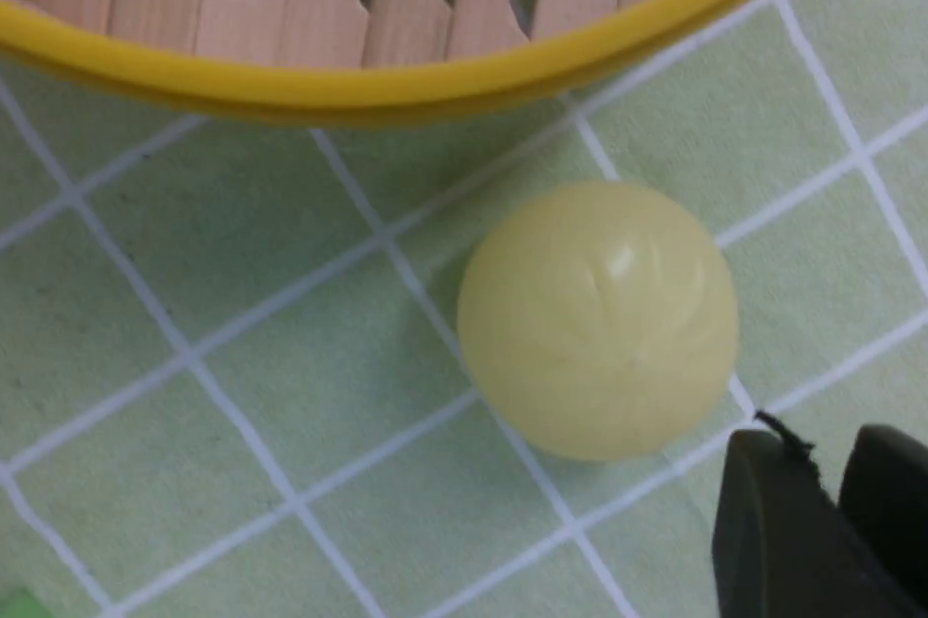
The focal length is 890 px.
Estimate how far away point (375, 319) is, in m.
0.186
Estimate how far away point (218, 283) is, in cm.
18.3
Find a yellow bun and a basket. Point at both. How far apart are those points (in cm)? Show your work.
Yellow bun: pixel (599, 301), depth: about 15.3 cm
Basket: pixel (288, 15), depth: about 14.8 cm
Gap in the image plane: about 7.1 cm
Depth gap = 15.3 - 14.8 = 0.5 cm
Distance = sqrt(gap in the image plane^2 + depth gap^2) = sqrt(7.1^2 + 0.5^2) = 7.1 cm
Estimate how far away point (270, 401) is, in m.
0.188
